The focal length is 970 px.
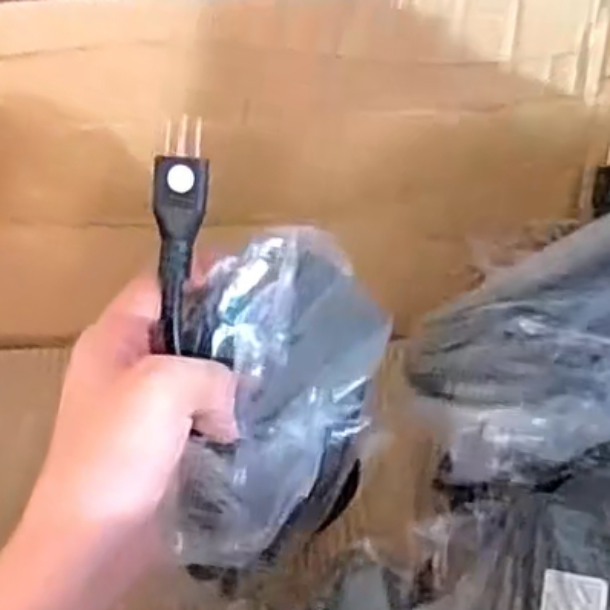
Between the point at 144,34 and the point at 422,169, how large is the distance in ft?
0.606

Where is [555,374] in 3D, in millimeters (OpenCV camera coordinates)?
(120, 34, 477)

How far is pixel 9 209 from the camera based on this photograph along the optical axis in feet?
1.940

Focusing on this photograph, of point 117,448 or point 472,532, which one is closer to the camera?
point 117,448

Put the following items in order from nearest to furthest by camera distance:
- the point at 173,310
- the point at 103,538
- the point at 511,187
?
1. the point at 103,538
2. the point at 173,310
3. the point at 511,187

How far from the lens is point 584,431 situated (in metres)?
0.477

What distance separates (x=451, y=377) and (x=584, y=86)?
20.4cm

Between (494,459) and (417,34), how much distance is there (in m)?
0.241

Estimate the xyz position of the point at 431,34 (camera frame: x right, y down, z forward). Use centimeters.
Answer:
(7.1, -15.3, 55.9)

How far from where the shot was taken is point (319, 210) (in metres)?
0.602

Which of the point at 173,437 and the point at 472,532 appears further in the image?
the point at 472,532

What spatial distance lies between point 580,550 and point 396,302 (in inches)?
8.98

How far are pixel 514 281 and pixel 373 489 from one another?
0.505 feet

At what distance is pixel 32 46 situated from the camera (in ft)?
1.749

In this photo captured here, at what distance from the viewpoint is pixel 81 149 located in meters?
0.572

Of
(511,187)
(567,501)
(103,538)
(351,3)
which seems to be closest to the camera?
(103,538)

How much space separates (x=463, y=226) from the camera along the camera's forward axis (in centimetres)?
62.1

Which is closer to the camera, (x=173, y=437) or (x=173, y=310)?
(x=173, y=437)

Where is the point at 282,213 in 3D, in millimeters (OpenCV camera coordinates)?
(-14, -56, 601)

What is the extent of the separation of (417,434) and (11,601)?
295mm

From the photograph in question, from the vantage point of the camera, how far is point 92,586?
346 millimetres

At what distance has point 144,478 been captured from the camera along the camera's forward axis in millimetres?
352

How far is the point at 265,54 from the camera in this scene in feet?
1.793
